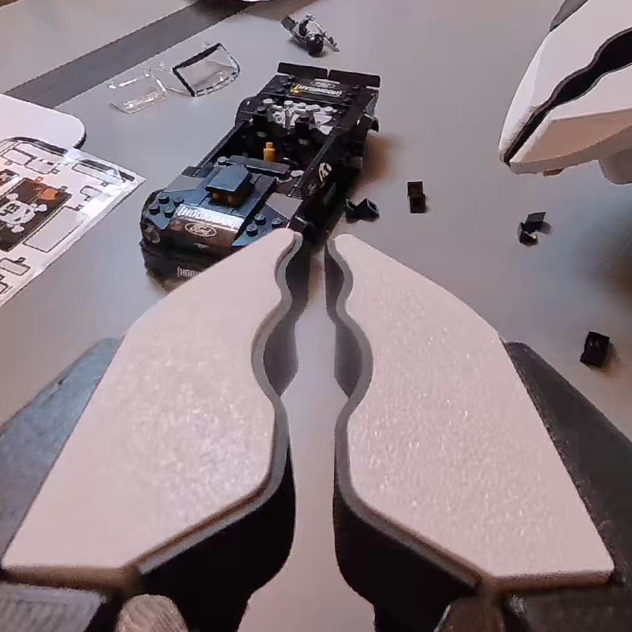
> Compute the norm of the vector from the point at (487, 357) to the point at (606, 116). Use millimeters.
158
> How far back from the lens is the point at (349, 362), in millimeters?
99
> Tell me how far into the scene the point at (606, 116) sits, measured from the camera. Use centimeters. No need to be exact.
21
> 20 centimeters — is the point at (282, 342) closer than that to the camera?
yes
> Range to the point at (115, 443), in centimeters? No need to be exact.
8
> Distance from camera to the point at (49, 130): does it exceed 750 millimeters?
no
